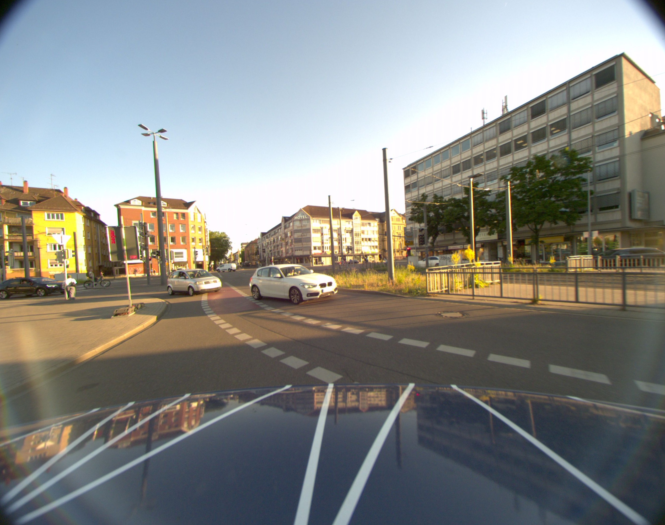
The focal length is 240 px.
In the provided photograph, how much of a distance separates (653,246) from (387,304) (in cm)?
3528

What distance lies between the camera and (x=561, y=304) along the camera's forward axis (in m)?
5.82

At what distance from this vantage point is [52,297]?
57.6ft

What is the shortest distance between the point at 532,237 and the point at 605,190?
770 cm

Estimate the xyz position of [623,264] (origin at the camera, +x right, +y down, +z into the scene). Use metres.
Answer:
(14.44, 0.13, 11.90)

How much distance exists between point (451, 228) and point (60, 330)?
132 ft

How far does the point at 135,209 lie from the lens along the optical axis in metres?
56.9

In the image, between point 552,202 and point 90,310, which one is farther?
point 552,202

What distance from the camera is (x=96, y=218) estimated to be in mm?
59641

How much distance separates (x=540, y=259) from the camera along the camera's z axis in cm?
2565

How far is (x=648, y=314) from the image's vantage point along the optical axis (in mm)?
5092

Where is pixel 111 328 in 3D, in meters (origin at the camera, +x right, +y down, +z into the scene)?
(-6.44, 1.94, 6.91)

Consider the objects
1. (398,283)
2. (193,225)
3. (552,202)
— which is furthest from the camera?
(193,225)

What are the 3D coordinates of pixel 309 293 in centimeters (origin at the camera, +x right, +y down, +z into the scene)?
(-76, 106, 806)

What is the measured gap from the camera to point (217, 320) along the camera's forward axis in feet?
24.5

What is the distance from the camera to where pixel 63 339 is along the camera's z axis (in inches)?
239

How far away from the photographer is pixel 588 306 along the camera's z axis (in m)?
5.49

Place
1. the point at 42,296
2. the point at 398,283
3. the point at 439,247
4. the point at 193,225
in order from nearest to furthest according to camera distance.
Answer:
the point at 398,283, the point at 42,296, the point at 439,247, the point at 193,225

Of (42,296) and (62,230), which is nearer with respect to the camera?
(42,296)

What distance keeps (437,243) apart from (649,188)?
22.9 meters

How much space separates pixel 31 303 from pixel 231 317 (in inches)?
651

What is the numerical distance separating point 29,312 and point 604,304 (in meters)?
22.1

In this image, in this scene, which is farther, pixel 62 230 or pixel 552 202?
pixel 62 230
